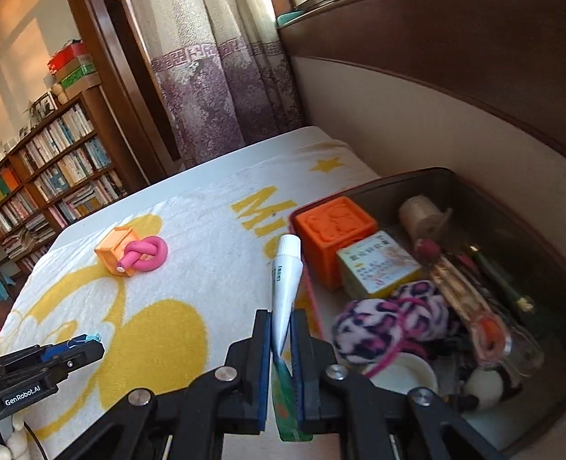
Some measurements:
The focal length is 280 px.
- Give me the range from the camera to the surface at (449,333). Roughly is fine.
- 6 inches
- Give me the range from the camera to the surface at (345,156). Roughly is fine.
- 18 inches
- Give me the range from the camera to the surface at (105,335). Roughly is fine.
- 11 inches
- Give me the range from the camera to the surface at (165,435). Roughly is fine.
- 2 inches
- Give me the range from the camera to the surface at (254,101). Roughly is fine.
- 34 inches
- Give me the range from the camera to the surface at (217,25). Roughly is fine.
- 27 inches
